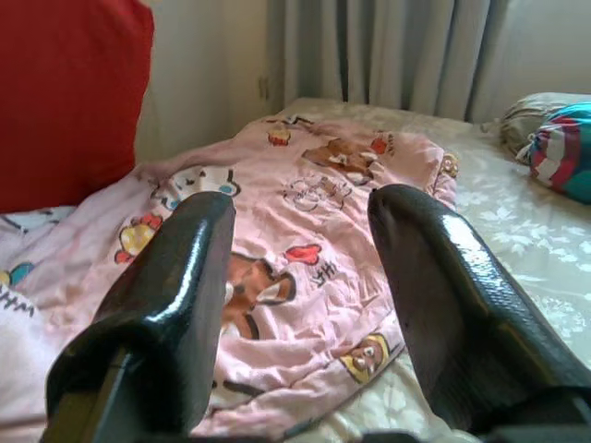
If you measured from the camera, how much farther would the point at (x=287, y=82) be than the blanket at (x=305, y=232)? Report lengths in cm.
About 72.0 cm
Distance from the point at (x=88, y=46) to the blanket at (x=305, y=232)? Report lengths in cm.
About 46.4 cm
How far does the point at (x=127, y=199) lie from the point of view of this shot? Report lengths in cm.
About 76.0 cm
